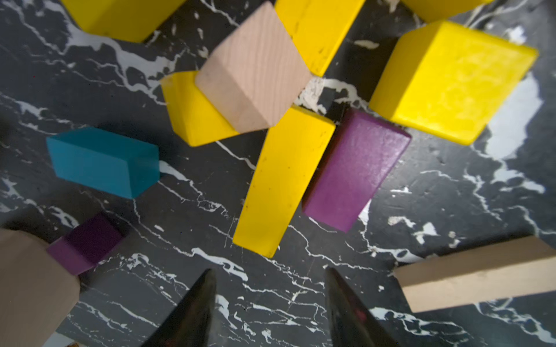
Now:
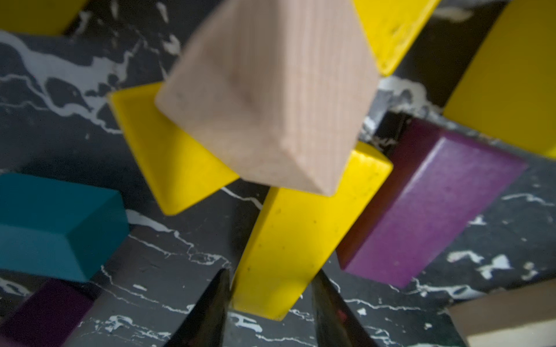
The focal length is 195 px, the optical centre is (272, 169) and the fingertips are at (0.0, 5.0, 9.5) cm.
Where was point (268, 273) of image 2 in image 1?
[260, 210]
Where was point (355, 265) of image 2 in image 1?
[311, 208]
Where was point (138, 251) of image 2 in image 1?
[162, 196]
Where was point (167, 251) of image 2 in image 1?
[183, 197]
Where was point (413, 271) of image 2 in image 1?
[351, 217]
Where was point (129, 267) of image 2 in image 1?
[153, 209]
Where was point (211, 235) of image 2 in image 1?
[215, 186]
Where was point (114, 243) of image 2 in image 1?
[149, 183]
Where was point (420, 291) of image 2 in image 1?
[370, 251]
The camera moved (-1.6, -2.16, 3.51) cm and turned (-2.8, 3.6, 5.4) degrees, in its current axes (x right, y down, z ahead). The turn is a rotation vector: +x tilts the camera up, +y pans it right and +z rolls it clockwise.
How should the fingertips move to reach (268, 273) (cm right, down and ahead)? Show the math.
In image 1: (260, 210)
Lens distortion: small
With the camera's turn undone = (260, 210) rotated by (2.8, -3.6, -5.4) degrees = (251, 202)
Parallax in y = 202 - 273 = -71 px
Pixels from centre = 202 - 169 = 33 px
Depth = (focal length * move down - pixels from centre * move ahead) / parallax = (195 * (-2.16) - 33 * 3.51) / (-71) = (-421.2 - 115.83) / (-71) = -537.03 / (-71) = 7.6 cm
Right of the camera: about -0.1 cm
Down from the camera: about 3.8 cm
From the fingertips = (right, down, depth) - fingertips = (-0.1, 3.8, 7.6) - (0.0, 5.0, 9.5) = (-0.1, -1.2, -1.9) cm
If I closed now, would that point be between the fingertips? no
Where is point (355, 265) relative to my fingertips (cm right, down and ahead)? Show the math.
In image 1: (311, 208)
Lens distortion: small
With the camera's turn undone = (311, 208) rotated by (2.8, -3.6, -5.4) degrees = (301, 195)
Parallax in y = 195 - 265 = -70 px
Pixels from centre = 195 - 169 = 26 px
Depth = (focal length * move down - pixels from centre * move ahead) / parallax = (195 * (-2.16) - 26 * 3.51) / (-70) = (-421.2 - 91.26) / (-70) = -512.46 / (-70) = 7.3 cm
Right of the camera: about 3.1 cm
Down from the camera: about 3.4 cm
From the fingertips = (right, down, depth) - fingertips = (3.1, 3.4, 7.3) - (0.0, 5.0, 9.5) = (3.1, -1.6, -2.2) cm
If I closed now, would that point be between the fingertips? no
